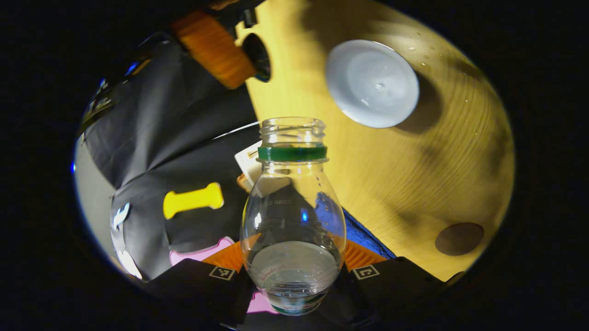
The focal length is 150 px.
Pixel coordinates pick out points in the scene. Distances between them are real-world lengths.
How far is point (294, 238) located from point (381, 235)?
0.32 meters

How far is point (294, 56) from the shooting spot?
20.2 centimetres

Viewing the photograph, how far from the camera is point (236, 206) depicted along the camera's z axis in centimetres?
53.6

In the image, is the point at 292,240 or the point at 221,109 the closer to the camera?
the point at 292,240

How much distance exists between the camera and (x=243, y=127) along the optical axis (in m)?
0.87

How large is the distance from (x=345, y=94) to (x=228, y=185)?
2.108ft

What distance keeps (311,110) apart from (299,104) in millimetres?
41

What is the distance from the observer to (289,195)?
0.254 feet

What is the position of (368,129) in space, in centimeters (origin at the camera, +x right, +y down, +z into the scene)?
(10.0, -6.2, 18.6)

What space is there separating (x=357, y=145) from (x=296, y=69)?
203 millimetres

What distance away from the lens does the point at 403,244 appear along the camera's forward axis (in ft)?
0.71

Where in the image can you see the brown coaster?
(459, 239)

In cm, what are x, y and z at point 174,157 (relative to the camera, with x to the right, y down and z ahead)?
(-82.7, -8.0, 74.1)

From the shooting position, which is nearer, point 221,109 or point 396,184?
point 396,184

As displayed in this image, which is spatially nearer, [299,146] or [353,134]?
[299,146]

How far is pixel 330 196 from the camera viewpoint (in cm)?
8.4

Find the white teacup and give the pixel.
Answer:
[372,82]

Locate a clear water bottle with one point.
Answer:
(293, 216)

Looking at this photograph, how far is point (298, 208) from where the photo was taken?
7.6cm

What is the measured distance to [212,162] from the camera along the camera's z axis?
2.442 feet
